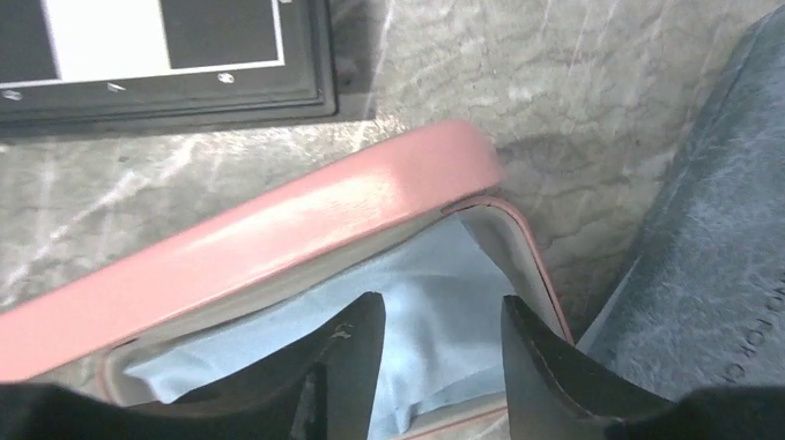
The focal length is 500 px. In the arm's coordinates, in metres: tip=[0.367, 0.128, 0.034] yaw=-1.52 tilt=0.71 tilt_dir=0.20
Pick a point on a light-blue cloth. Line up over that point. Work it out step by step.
Light-blue cloth: pixel (422, 273)
Spot straight below the gripper: (449, 288)
Offset right in the picture ≈ -0.009 m
Offset up in the picture ≈ 0.005 m
Picture right, in the arm's axes = (cos(yaw), sin(yaw)) = (cos(-1.52), sin(-1.52)) = (0.051, -0.999)
Picture up, in the arm's axes = (-sin(yaw), cos(yaw)) = (0.999, 0.051)
Move = offset right · picture right + offset up · picture up = -0.009 · (0.051, -0.999) + 0.005 · (0.999, 0.051) = (0.005, 0.009) m
Goal = tip + move = (0.367, 0.128) + (0.005, 0.009) = (0.372, 0.137) m
Length of the move = √(0.005² + 0.009²) = 0.010 m
Lined up before moving (within 0.02 m)? 0.010 < 0.02, so yes
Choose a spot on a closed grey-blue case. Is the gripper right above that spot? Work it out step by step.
Closed grey-blue case: pixel (782, 210)
Spot straight below the gripper: (449, 288)
Offset right in the picture ≈ 0.090 m
Offset up in the picture ≈ 0.030 m
Picture right, in the arm's axes = (cos(yaw), sin(yaw)) = (cos(-1.52), sin(-1.52)) = (0.051, -0.999)
Picture up, in the arm's axes = (-sin(yaw), cos(yaw)) = (0.999, 0.051)
Move = offset right · picture right + offset up · picture up = 0.090 · (0.051, -0.999) + 0.030 · (0.999, 0.051) = (0.035, -0.088) m
Goal = tip + move = (0.367, 0.128) + (0.035, -0.088) = (0.402, 0.040) m
Length of the move = √(0.035² + (-0.088)²) = 0.095 m
Lined up (within 0.02 m)? 0.095 ≥ 0.02, so no
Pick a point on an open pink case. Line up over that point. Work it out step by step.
Open pink case: pixel (260, 228)
Spot straight below the gripper: (449, 288)
Offset right in the picture ≈ -0.021 m
Offset up in the picture ≈ 0.031 m
Picture right, in the arm's axes = (cos(yaw), sin(yaw)) = (cos(-1.52), sin(-1.52)) = (0.051, -0.999)
Picture up, in the arm's axes = (-sin(yaw), cos(yaw)) = (0.999, 0.051)
Move = offset right · picture right + offset up · picture up = -0.021 · (0.051, -0.999) + 0.031 · (0.999, 0.051) = (0.030, 0.023) m
Goal = tip + move = (0.367, 0.128) + (0.030, 0.023) = (0.397, 0.151) m
Length of the move = √(0.030² + 0.023²) = 0.038 m
Lined up before moving (within 0.02 m)? 0.038 ≥ 0.02, so no
